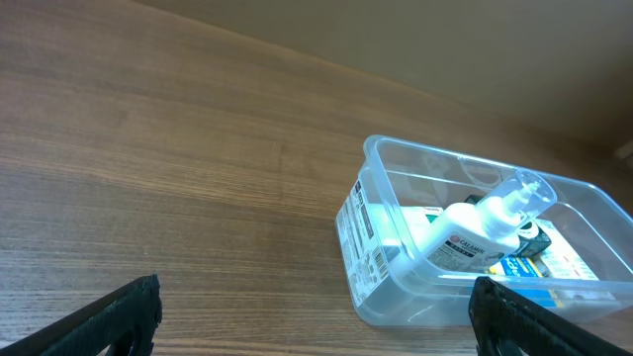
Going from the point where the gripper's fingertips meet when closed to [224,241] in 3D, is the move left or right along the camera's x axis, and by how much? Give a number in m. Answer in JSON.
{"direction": "left", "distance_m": 0.077}

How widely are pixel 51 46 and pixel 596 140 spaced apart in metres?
1.15

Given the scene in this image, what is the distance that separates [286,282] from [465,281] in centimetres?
13.3

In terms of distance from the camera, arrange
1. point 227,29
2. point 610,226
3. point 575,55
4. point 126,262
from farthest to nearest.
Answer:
1. point 575,55
2. point 227,29
3. point 610,226
4. point 126,262

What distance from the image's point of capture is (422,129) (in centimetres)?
54.5

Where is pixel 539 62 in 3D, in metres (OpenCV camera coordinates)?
(0.460, -0.242, 0.661)

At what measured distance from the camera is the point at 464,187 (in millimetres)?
335

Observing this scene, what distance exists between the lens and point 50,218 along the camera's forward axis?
22.7 cm

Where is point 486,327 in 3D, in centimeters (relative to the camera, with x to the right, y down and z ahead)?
(4.6, 4.0, 8.7)

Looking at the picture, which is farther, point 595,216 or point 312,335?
point 595,216

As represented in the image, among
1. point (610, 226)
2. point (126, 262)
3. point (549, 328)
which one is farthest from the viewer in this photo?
point (610, 226)

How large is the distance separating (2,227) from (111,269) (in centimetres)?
7.5

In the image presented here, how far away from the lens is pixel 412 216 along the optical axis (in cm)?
31.9

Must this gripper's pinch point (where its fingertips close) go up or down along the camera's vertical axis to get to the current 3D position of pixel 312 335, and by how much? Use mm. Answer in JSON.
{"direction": "down", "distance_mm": 82}

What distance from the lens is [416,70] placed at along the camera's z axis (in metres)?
0.64

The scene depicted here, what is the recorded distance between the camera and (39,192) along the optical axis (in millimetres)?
238

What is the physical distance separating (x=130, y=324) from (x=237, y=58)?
47.1cm

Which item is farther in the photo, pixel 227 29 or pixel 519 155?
pixel 519 155

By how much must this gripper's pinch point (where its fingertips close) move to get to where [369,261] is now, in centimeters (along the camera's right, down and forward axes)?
(3.9, 2.8, 14.4)

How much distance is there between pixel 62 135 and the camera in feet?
0.92

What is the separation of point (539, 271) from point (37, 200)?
44.6 cm

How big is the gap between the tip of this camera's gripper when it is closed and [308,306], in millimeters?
170

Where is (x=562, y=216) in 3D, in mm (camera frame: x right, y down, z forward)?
(298, 45, 389)

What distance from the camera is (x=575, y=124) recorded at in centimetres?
79.1

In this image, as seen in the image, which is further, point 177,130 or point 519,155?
point 519,155

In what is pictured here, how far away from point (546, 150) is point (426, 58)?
33.7cm

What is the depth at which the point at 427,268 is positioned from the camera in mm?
192
